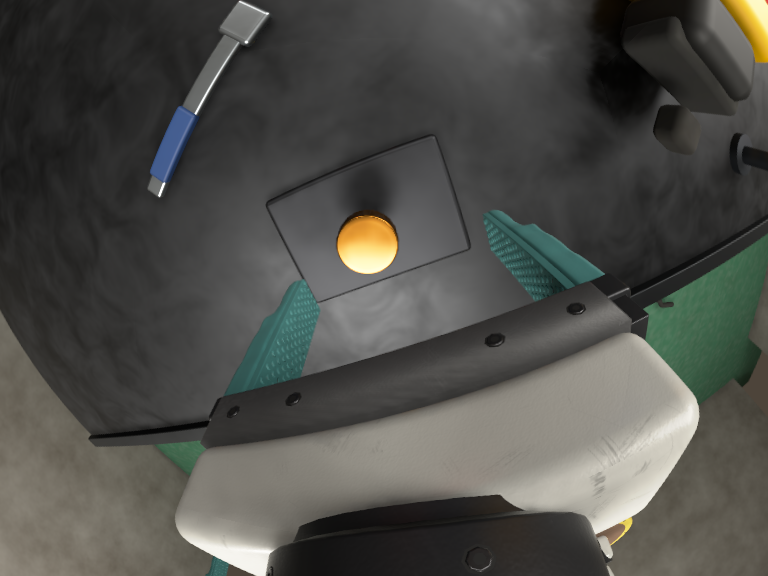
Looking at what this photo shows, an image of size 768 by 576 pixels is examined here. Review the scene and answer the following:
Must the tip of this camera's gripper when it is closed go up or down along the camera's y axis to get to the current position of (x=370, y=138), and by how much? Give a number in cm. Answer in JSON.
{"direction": "up", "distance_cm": 8.7}

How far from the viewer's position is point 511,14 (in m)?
0.154

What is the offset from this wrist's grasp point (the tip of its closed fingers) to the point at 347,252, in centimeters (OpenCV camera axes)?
(-2.9, -0.6, -0.3)

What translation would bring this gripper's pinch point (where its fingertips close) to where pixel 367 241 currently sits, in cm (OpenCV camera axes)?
(-1.7, -1.2, -0.6)

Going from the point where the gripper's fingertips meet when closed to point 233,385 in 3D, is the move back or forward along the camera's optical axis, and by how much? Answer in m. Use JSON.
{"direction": "back", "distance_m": 0.075}

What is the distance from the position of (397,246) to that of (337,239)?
0.035 m

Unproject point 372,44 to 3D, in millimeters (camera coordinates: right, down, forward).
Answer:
(-8, -162, 169)

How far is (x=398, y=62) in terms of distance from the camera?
0.175 metres

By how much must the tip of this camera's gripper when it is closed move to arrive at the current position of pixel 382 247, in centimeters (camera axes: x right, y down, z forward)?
(-0.9, -0.9, -0.4)

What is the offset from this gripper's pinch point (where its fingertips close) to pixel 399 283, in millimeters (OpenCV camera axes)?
(4, 11, 65)

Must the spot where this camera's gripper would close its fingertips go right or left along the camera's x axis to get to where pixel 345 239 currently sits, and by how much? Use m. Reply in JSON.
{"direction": "left", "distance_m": 0.030}

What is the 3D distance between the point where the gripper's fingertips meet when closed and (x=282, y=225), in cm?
9.3

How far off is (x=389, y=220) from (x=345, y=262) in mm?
35

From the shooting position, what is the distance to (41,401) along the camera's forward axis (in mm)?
952

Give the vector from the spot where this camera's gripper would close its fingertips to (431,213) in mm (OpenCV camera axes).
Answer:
(25, -38, 31)

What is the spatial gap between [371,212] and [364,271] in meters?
0.035

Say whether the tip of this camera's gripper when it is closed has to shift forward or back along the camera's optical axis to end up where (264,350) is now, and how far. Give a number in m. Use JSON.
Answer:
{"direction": "back", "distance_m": 0.058}

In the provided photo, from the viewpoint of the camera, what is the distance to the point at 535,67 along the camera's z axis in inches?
6.79

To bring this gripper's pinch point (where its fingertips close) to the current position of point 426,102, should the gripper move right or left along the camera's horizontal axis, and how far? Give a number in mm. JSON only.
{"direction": "right", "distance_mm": 21}

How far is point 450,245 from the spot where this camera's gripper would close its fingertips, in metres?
0.061
